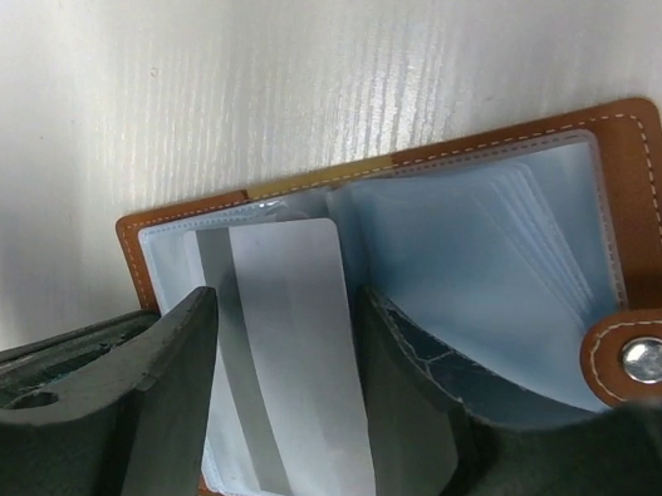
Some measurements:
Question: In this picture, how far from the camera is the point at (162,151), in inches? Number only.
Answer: 7

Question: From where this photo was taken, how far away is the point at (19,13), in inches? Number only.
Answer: 7

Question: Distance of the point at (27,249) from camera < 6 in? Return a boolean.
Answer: False

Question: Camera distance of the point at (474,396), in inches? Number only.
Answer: 3

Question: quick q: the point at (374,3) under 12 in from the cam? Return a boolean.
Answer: True

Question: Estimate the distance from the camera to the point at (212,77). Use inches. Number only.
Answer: 6

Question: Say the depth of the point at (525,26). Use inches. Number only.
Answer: 5

